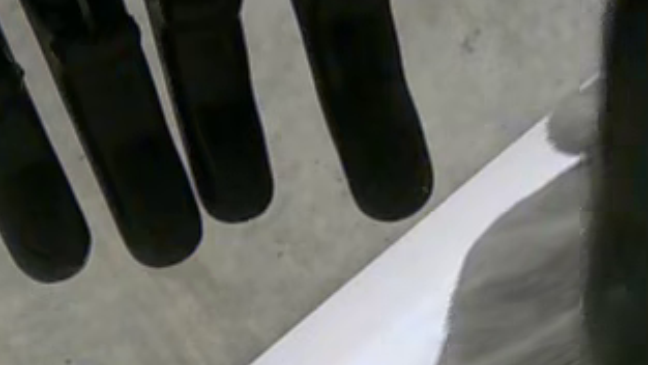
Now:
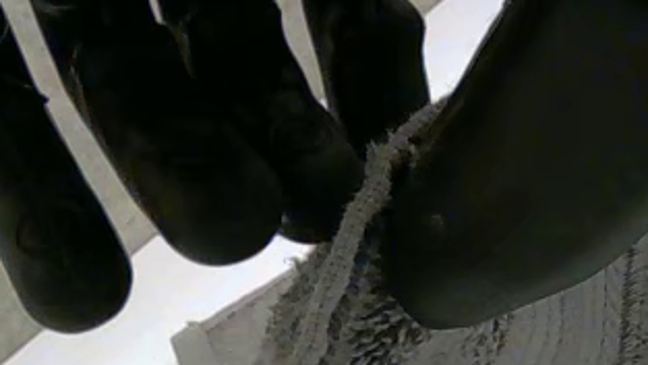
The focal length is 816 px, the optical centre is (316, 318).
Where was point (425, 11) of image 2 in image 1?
[403, 232]
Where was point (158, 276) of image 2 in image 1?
out of view
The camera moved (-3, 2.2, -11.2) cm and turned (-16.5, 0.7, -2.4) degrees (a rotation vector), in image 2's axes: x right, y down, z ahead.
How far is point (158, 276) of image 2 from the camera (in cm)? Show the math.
Match in image 1: out of view, so can't triangulate
Depth ≈ 61.4 cm
